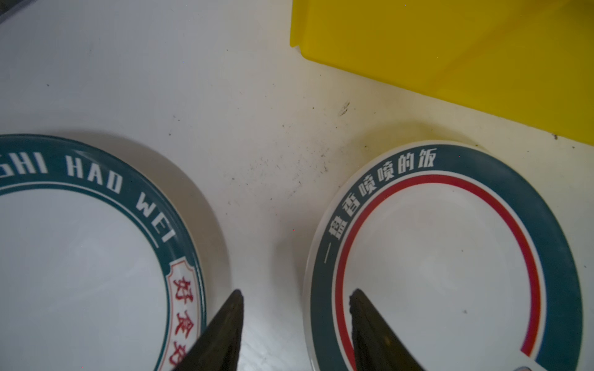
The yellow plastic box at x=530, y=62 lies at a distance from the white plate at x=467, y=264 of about 0.120m.
